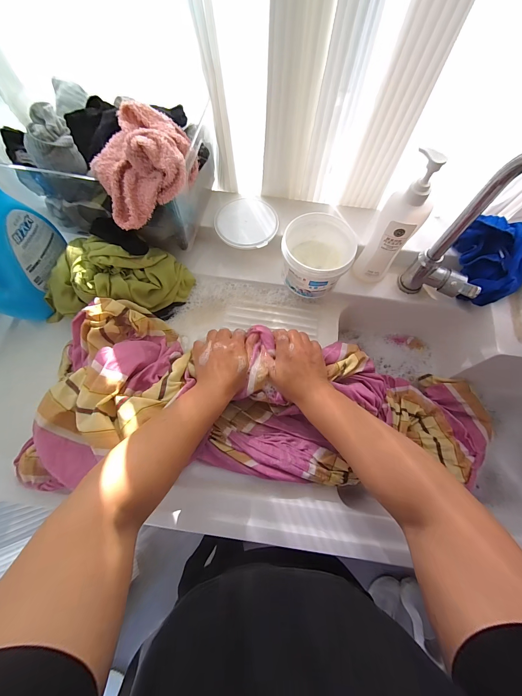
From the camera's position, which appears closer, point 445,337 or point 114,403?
point 114,403

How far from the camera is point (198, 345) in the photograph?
46.9 cm

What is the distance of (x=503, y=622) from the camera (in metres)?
0.197

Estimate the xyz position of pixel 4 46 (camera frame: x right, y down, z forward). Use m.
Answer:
(-0.413, -0.486, 0.447)

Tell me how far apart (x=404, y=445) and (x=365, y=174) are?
0.479 metres

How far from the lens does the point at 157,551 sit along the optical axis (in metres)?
1.260

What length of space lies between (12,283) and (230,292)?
0.362m

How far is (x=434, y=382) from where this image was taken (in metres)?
0.607

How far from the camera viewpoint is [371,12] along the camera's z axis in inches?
12.61

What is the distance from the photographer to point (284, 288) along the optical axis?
57.0 centimetres

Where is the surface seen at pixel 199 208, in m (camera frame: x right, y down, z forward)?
(-0.119, -0.271, 0.539)

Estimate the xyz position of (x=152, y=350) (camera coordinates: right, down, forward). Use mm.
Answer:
(-183, 4, 467)

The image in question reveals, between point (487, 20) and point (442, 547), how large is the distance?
75.5 centimetres

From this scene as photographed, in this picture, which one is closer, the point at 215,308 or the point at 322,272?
the point at 322,272

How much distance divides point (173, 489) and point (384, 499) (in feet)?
0.982

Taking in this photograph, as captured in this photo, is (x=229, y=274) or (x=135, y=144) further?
(x=229, y=274)

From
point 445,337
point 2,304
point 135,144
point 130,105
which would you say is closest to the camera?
point 135,144

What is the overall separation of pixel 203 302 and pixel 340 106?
1.257 feet

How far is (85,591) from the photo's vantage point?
19.9 centimetres

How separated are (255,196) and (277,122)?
0.575 feet

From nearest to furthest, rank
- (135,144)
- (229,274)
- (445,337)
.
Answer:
(135,144), (445,337), (229,274)

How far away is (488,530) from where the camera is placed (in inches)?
9.91

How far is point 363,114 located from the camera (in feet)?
1.378
